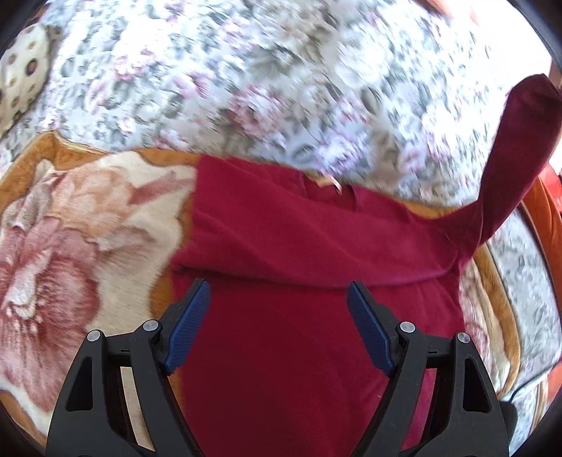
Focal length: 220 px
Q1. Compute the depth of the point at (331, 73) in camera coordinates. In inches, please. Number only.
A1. 10.9

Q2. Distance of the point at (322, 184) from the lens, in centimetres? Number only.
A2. 33.0

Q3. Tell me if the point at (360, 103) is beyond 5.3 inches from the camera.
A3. Yes

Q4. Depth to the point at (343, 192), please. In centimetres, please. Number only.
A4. 34.2

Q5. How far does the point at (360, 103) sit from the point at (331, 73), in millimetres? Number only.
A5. 71

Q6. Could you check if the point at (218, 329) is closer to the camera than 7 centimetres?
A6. No

